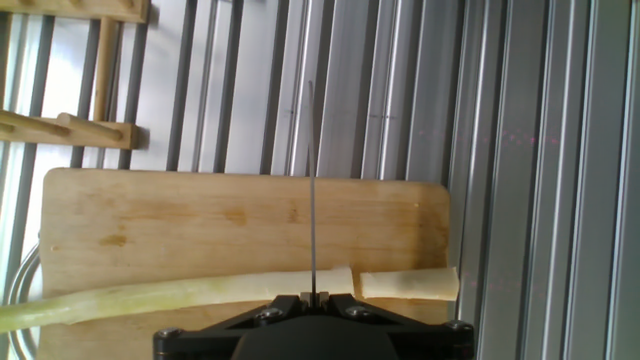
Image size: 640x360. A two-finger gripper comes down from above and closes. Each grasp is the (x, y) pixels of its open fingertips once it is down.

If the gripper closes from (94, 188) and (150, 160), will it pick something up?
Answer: No

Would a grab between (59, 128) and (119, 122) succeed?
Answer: Yes

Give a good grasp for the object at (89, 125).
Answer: [[83, 147], [97, 109]]

